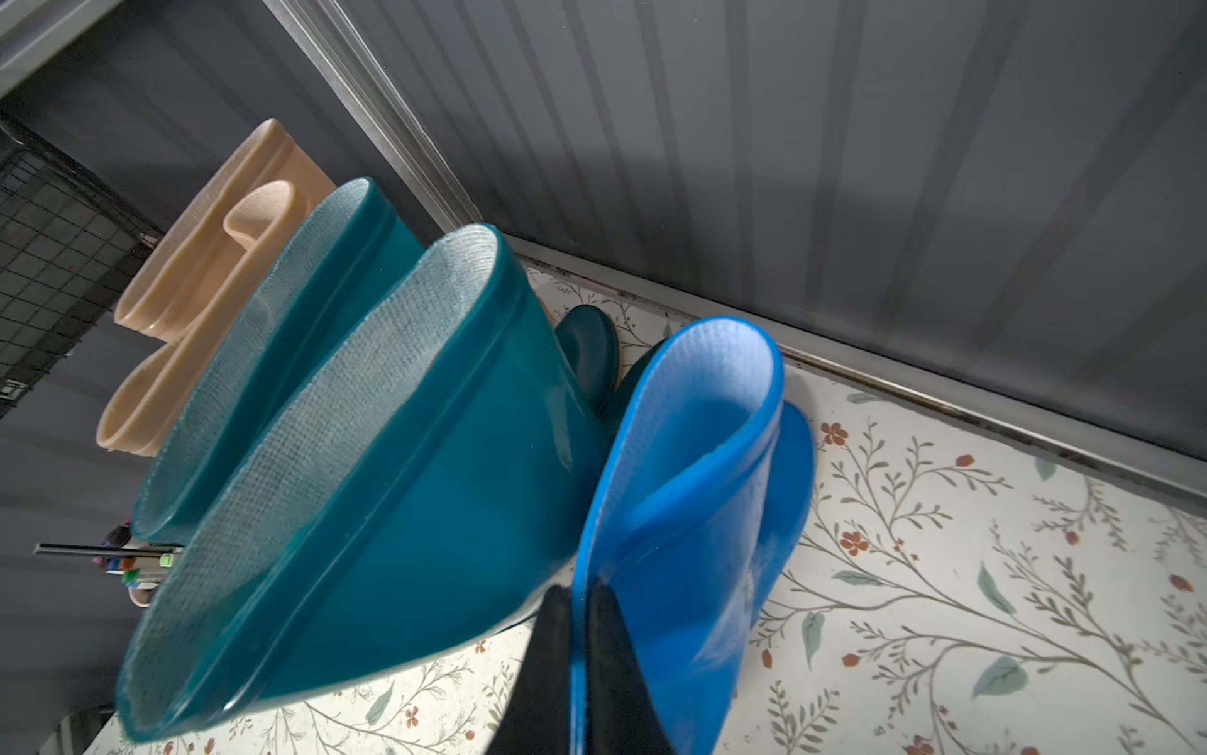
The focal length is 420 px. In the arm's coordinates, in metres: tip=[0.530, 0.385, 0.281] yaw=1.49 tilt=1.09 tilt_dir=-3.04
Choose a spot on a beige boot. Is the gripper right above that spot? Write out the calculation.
Beige boot: at (148, 402)
Going straight down, the gripper lands at: (587, 611)
Gap right in the image ≈ -0.212 m
Gap up in the image ≈ 0.085 m
Image right, in the arm's axes = (cos(yaw), sin(yaw)) = (cos(1.49), sin(1.49)) = (0.081, 0.997)
Image up, in the arm's axes = (-sin(yaw), cos(yaw)) = (-0.997, 0.081)
Move = gap right · image right + gap up · image up = -0.212 · (0.081, 0.997) + 0.085 · (-0.997, 0.081) = (-0.102, -0.204) m
Goal = tip + move = (0.530, 0.385) + (-0.102, -0.204) = (0.428, 0.181) m
Length of the move = √((-0.102)² + (-0.204)²) = 0.228 m
Lined up (within 0.02 m)? 0.228 ≥ 0.02, so no
